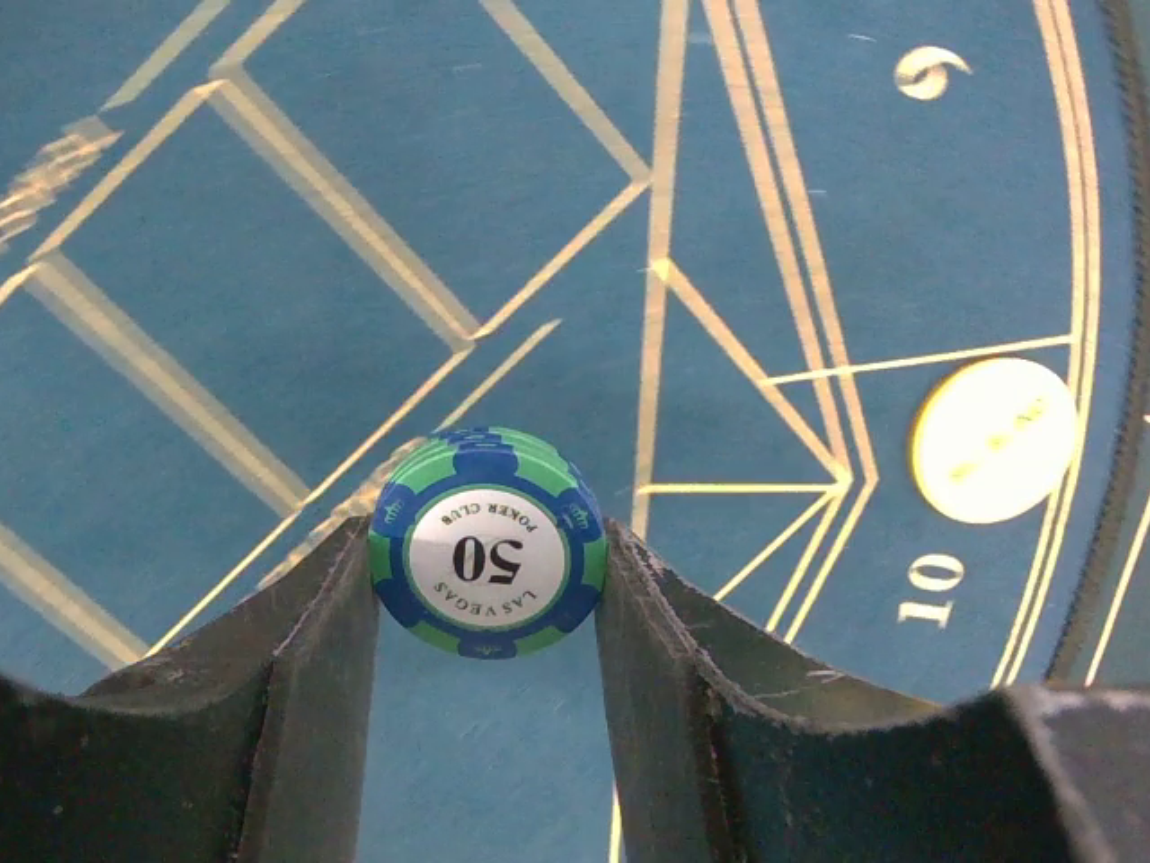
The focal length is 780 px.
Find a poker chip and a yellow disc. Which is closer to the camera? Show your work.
Poker chip: pixel (489, 549), depth ≈ 13.1 cm
Yellow disc: pixel (998, 423), depth ≈ 22.2 cm
Comparison: 13.1 < 22.2
Closer: poker chip
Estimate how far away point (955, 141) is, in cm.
20.5
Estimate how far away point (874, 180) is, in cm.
20.5
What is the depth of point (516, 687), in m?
0.225
